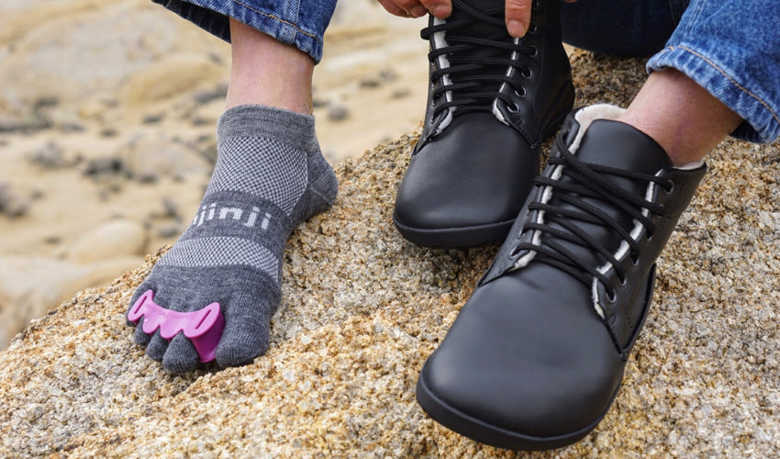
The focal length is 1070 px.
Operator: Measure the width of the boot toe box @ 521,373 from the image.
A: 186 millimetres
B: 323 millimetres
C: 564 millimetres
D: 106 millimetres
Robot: D
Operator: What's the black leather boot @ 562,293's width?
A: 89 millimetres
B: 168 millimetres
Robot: A
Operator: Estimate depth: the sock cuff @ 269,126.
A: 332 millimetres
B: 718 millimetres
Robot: B
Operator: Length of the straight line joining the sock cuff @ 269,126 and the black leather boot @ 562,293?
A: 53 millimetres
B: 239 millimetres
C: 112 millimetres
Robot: B
